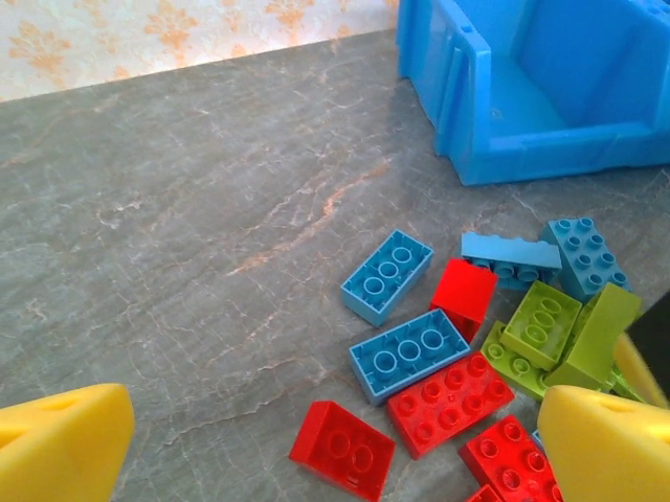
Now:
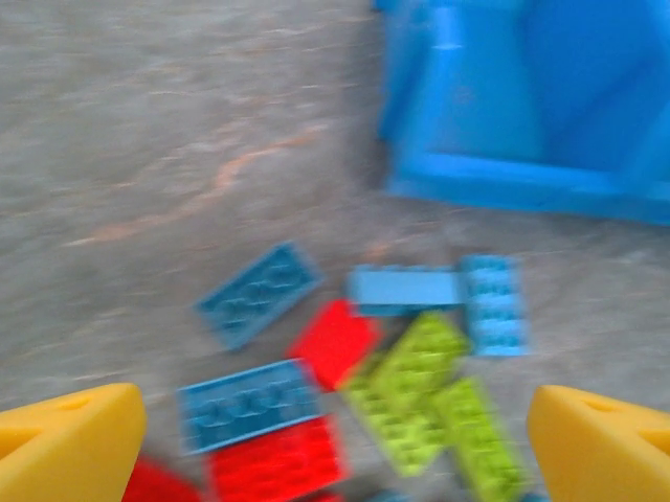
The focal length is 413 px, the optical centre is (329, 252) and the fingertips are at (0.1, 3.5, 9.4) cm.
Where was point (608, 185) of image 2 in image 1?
[644, 129]
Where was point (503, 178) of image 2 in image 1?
[554, 142]
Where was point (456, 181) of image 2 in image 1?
[520, 154]
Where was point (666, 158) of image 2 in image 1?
out of view
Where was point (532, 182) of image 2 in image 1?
[579, 140]
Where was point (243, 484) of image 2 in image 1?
[426, 417]
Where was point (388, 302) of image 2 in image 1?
[497, 259]
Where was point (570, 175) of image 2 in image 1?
[609, 128]
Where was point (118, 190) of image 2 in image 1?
[252, 232]
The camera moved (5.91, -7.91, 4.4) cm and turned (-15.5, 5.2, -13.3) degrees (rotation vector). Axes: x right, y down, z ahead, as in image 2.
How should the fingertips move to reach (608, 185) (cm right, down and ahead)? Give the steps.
Match in image 1: (644, 129)
Lens distortion: small
Without the rotation = (644, 129) rotated by (15.5, -5.2, 13.3) degrees = (648, 87)
Shift in y = 87 - 185 = -98 px
Pixels from centre = 87 - 252 = -165 px
Depth = (focal length * move down - pixels from centre * move ahead) / shift = (413 * (-7.91) - (-165) * 4.4) / (-98) = (-3266.83 - (-726)) / (-98) = -2540.83 / (-98) = 25.9 cm
Right of the camera ~ 17.7 cm
Down from the camera ~ -4.2 cm
From the fingertips = (right, down, depth) - fingertips = (17.7, -4.2, 25.9) - (0.1, 3.5, 9.4) = (17.6, -7.7, 16.5) cm
Is that point where the fingertips would close? no
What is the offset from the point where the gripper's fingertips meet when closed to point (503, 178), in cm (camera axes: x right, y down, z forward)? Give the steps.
Match in image 1: (554, 142)
Lens distortion: small
Without the rotation = (554, 142) rotated by (15.5, -5.2, 13.3) degrees = (559, 76)
Shift in y = 76 - 178 = -102 px
Pixels from centre = 76 - 252 = -176 px
Depth = (focal length * move down - pixels from centre * move ahead) / shift = (413 * (-7.91) - (-176) * 4.4) / (-102) = (-3266.83 - (-774.4)) / (-102) = -2492.43 / (-102) = 24.4 cm
Right of the camera = (x - centre x) * depth / focal length = (503 - 329) * 24.4 / 413 = 10.3 cm
Down from the camera = (y - centre y) * depth / focal length = (178 - 252) * 24.4 / 413 = -4.4 cm
From the fingertips = (right, down, depth) - fingertips = (10.3, -4.4, 24.4) - (0.1, 3.5, 9.4) = (10.2, -7.9, 15.0) cm
Is that point where the fingertips would close? no
